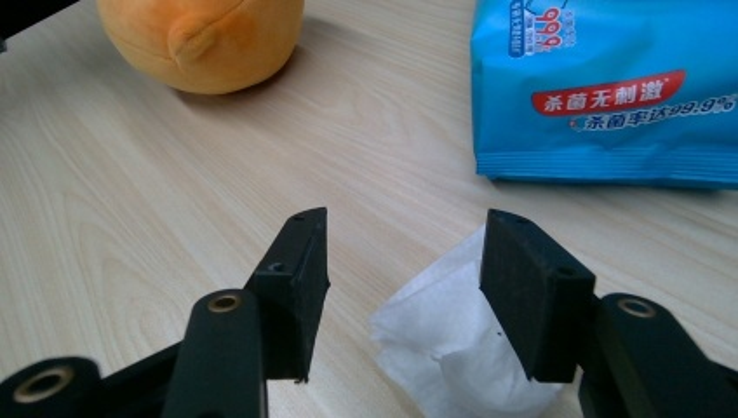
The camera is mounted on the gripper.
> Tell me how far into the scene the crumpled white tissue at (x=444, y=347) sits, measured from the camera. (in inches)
5.4 in.
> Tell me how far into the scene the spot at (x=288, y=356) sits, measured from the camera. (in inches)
2.9 in.
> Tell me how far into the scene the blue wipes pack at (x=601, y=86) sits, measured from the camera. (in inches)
5.5 in.
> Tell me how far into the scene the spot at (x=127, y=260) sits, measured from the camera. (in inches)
8.3 in.
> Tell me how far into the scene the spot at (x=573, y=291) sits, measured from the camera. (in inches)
2.7 in.
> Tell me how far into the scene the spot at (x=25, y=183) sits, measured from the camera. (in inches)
10.8 in.
